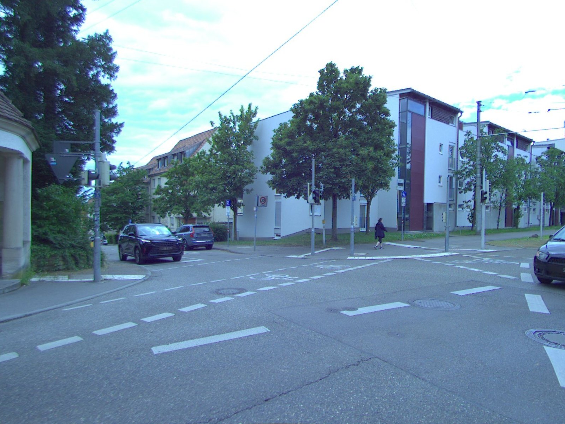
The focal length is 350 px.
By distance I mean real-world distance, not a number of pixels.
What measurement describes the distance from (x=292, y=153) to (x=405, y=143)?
1425cm

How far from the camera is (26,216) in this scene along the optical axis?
939cm

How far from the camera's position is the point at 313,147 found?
739 inches

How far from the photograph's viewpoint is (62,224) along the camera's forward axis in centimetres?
1059

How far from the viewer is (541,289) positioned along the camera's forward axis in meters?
7.04

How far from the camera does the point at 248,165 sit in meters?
28.0

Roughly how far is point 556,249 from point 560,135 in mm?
63289

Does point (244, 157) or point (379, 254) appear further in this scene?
point (244, 157)

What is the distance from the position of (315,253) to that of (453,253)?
224 inches

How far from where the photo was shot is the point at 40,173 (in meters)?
11.3

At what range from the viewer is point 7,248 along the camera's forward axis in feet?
25.2

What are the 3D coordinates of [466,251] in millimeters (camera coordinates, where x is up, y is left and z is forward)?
(-1640, -7981, 15055)

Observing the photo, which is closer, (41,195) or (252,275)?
(252,275)

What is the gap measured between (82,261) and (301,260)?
23.9 feet

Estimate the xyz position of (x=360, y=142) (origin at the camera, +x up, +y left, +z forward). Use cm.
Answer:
(382, -446, 1990)

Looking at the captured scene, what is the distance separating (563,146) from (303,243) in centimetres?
5807

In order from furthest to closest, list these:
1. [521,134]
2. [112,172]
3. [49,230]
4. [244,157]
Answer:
[521,134], [244,157], [49,230], [112,172]

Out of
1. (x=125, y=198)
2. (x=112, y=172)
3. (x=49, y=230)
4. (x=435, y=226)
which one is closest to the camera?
(x=112, y=172)

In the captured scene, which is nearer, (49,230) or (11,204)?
(11,204)

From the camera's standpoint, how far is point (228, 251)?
60.4 feet

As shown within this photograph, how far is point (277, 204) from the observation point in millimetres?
29925

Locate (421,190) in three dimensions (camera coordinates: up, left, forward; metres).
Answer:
(1.73, -11.78, 29.44)

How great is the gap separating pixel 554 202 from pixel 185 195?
4763 cm
